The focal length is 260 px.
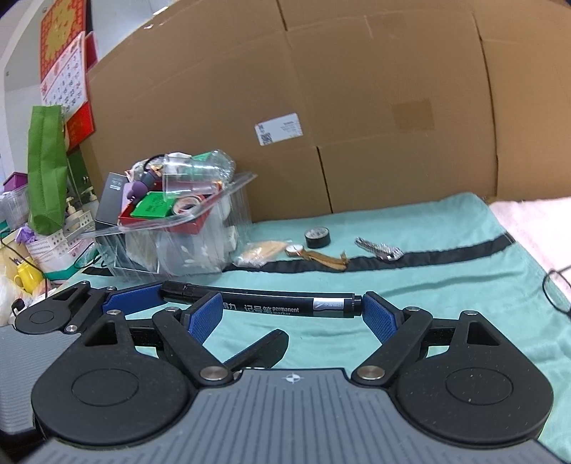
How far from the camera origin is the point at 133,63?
429mm

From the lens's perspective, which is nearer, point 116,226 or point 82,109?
point 116,226

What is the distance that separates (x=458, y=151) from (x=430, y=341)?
429 mm

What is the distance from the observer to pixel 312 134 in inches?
17.17

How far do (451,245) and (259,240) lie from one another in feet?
1.029

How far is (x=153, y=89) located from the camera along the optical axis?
45.0 centimetres

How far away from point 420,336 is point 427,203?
432 millimetres

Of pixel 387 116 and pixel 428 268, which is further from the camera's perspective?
pixel 387 116

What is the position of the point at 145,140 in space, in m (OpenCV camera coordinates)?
(-0.333, -0.206, 0.511)

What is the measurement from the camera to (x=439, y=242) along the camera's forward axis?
33.6 centimetres

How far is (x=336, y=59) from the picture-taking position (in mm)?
364

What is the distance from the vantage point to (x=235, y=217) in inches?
16.88

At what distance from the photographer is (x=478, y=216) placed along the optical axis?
34.8 cm

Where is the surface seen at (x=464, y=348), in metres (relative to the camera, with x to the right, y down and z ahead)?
(0.048, 0.033, 0.059)

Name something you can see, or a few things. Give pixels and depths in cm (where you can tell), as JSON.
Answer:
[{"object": "small bag", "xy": [259, 254], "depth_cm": 39.7}, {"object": "leather-strap watch", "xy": [314, 254], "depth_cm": 37.8}, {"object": "metal watch", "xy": [380, 249], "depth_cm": 34.6}, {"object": "teal towel", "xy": [410, 286], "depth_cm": 26.8}, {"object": "clear plastic bin", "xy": [171, 246]}, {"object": "black tape roll", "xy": [318, 237], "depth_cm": 40.2}]

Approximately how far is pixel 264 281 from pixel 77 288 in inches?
9.42

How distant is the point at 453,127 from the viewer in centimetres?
37.5
